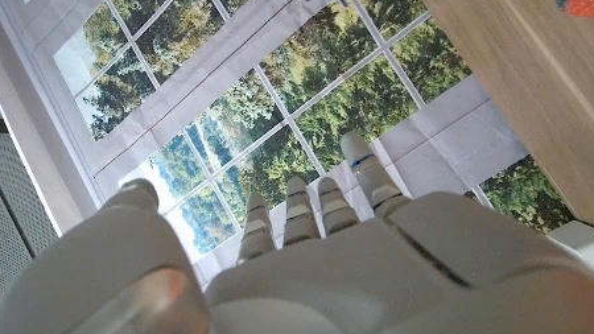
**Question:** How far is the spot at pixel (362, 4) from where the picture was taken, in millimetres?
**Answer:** About 535 millimetres

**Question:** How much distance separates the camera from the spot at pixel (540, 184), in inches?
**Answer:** About 21.2 inches

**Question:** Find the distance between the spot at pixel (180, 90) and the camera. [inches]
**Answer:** About 23.1 inches

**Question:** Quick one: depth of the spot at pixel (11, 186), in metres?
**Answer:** About 1.166 metres

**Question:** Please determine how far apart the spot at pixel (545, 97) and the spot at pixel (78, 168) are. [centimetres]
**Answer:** About 85.6 centimetres

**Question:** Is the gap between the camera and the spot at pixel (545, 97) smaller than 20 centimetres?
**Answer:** No

